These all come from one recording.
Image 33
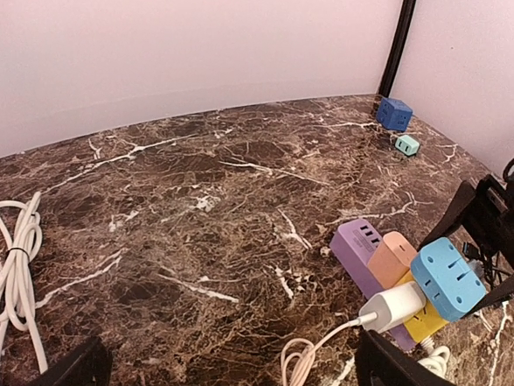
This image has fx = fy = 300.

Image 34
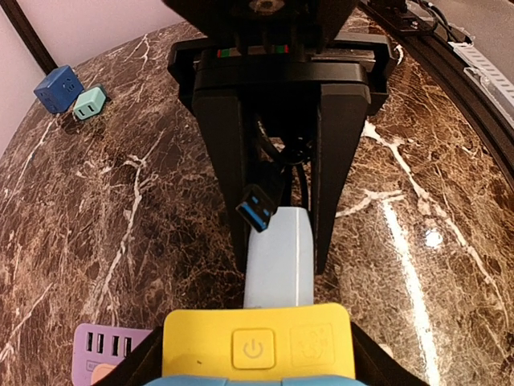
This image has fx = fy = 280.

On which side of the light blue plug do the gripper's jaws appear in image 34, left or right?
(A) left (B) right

B

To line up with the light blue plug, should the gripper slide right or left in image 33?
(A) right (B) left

A

